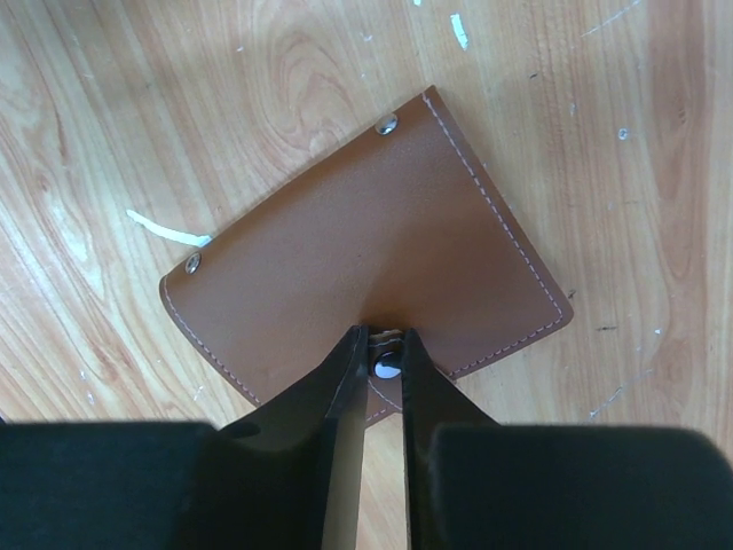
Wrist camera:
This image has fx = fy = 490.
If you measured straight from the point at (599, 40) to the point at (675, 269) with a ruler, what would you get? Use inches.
Roughly 2.9 inches.
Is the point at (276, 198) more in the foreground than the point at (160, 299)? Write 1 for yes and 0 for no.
1
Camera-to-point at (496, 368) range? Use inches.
Roughly 6.8 inches.
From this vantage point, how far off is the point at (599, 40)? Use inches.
Roughly 4.9 inches.
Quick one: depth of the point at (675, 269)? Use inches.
About 5.8 inches from the camera.
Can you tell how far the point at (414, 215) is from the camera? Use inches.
About 5.5 inches from the camera.
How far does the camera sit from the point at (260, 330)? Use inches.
Somewhere near 6.3 inches.
